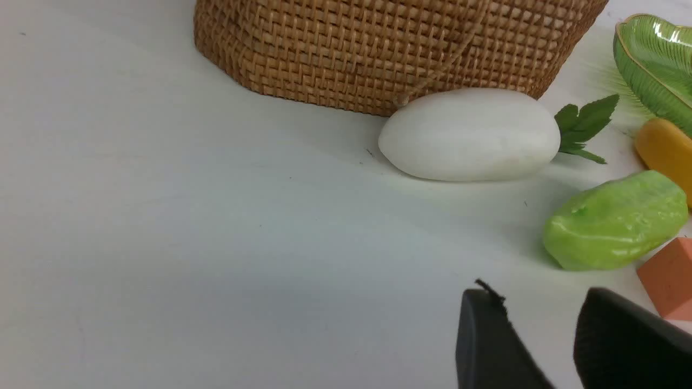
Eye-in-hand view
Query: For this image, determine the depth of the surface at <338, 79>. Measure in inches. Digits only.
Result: 12.1
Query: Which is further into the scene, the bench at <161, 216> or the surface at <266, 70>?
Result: surface at <266, 70>
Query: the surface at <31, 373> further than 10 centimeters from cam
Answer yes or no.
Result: yes
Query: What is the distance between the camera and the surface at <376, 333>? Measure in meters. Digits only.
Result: 0.227
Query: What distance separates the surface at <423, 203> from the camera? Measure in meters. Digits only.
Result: 0.303
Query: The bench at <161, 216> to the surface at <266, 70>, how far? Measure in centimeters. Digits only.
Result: 11.7
